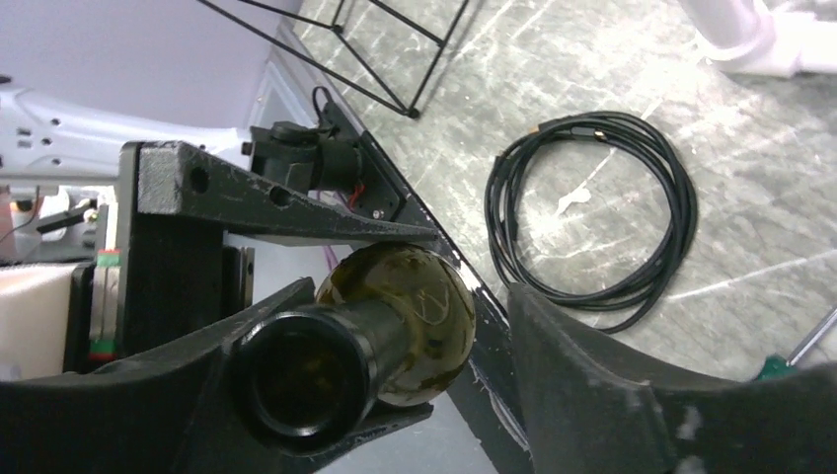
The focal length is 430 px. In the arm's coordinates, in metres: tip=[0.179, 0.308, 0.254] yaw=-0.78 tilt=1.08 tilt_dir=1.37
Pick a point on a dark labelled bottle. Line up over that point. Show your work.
Dark labelled bottle: at (393, 274)
Going straight down, the gripper lands at: (648, 251)
Offset right in the image ≈ -0.020 m
Offset up in the image ≈ 0.002 m
Image right, in the arm's axes = (cos(yaw), sin(yaw)) = (cos(-0.78), sin(-0.78)) = (0.711, -0.703)
Image up, in the arm's axes = (-sin(yaw), cos(yaw)) = (0.703, 0.711)
Move = offset right · image right + offset up · image up = -0.020 · (0.711, -0.703) + 0.002 · (0.703, 0.711) = (-0.013, 0.015) m
Target = tip + move = (0.179, 0.308) + (-0.013, 0.015) = (0.166, 0.323) m
Distance to move = √((-0.013)² + 0.015²) = 0.01985 m
Already lined up (within 0.02 m)? 0.01985 < 0.02, so yes
